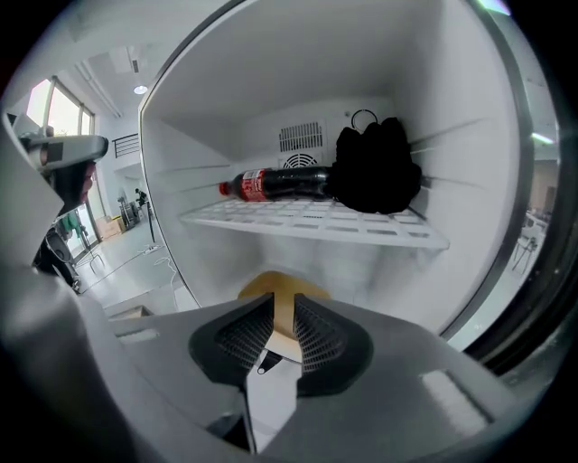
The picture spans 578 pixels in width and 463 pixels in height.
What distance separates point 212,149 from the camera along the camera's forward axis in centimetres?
25.2

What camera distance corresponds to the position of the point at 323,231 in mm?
112

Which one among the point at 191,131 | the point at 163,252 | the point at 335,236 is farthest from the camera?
the point at 163,252

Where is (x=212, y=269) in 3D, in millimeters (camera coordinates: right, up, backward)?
(-175, -101, -289)

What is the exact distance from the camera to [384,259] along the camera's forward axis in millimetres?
249

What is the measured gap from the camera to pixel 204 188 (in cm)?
25.5

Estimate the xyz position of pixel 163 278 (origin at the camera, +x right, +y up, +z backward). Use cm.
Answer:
(-144.3, -59.6, -121.5)

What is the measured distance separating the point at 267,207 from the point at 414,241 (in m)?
0.184

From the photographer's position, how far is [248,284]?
28.0 cm

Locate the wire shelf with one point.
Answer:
(317, 221)

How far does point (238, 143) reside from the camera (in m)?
0.287

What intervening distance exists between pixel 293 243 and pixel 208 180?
9.84 inches

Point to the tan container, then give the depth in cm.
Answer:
[280, 285], 27.8 cm

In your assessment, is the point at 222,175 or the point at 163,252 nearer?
the point at 222,175

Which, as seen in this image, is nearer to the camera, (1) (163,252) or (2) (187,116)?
(2) (187,116)

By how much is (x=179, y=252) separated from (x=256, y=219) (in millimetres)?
190

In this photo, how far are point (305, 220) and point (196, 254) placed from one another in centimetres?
24.4

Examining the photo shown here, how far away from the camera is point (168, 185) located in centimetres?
18.6

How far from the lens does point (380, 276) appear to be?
0.852 feet
